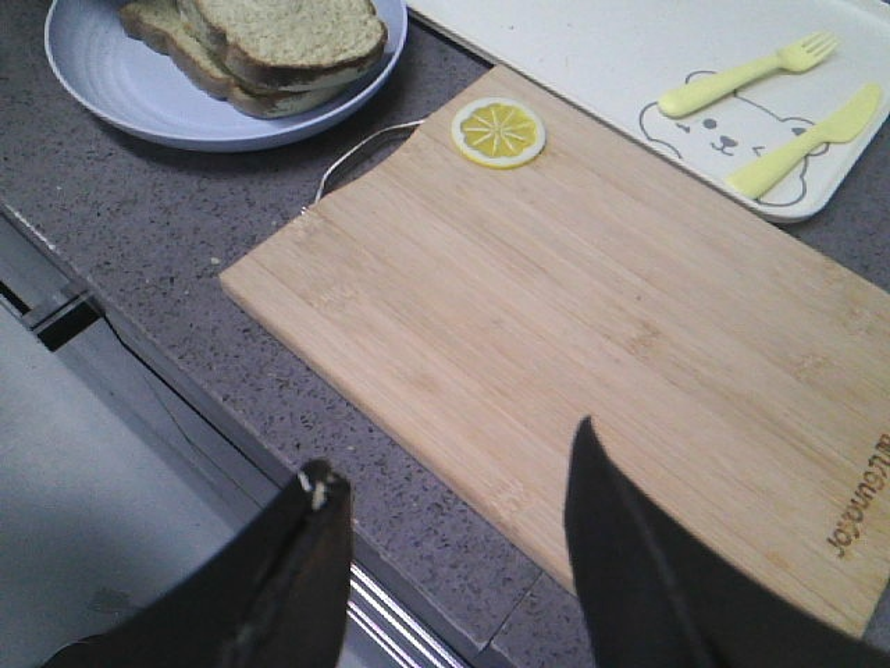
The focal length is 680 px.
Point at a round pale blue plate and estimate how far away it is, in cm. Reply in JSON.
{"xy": [125, 82], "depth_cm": 44.5}
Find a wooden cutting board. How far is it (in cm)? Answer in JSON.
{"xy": [487, 306], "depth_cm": 35.7}
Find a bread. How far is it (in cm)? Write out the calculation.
Location: (282, 45)
Edges: (205, 45), (384, 45)
Span in the image = 384 - 205 = 179 px
Actual span ≈ 10.7 cm
Distance = focal length * actual span / span in the image = 680 * 10.7 / 179 = 40.6 cm
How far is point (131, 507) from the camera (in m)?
1.11
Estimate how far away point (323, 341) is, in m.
0.34
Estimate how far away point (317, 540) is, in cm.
8.5
